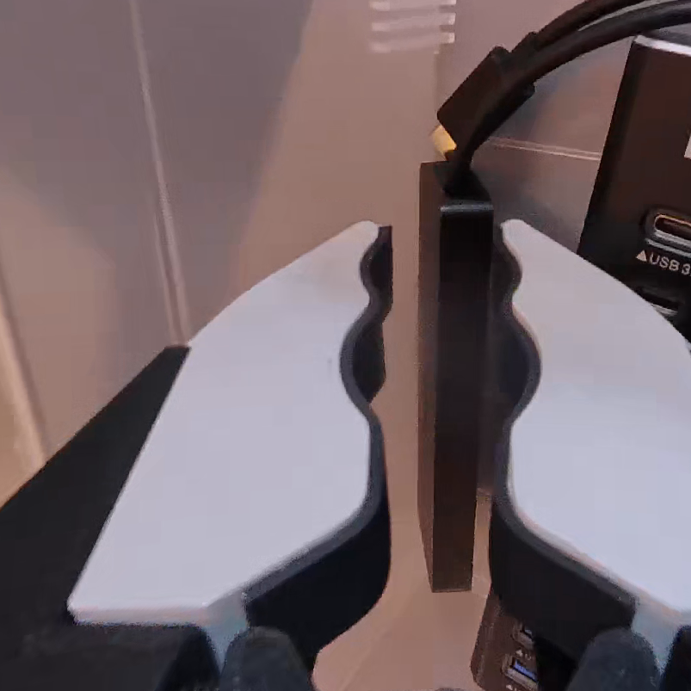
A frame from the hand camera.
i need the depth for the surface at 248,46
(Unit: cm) Maybe 17.8 cm.
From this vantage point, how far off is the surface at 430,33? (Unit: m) Around 0.148 m.
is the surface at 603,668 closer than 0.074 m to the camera yes
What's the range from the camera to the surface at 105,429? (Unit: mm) About 88 mm from the camera.
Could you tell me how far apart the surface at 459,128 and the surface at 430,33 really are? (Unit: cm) roughly 3.0 cm
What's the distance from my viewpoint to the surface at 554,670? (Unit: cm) It's roughly 15.7 cm from the lens.
